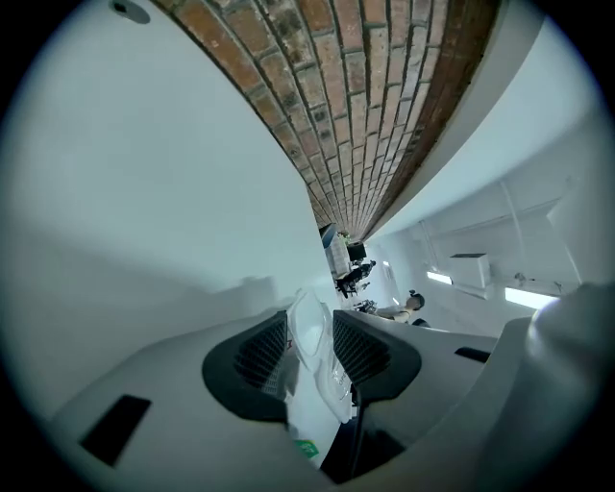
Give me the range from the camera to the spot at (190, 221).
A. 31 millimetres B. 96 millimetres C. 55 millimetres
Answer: B. 96 millimetres
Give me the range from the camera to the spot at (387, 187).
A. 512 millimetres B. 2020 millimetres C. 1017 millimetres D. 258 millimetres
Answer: C. 1017 millimetres
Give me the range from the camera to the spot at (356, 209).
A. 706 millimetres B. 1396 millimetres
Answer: B. 1396 millimetres
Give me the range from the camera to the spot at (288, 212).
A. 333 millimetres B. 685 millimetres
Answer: A. 333 millimetres
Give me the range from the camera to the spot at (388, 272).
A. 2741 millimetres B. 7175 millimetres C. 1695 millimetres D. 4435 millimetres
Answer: D. 4435 millimetres
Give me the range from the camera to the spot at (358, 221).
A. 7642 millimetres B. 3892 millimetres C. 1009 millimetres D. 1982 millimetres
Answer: D. 1982 millimetres
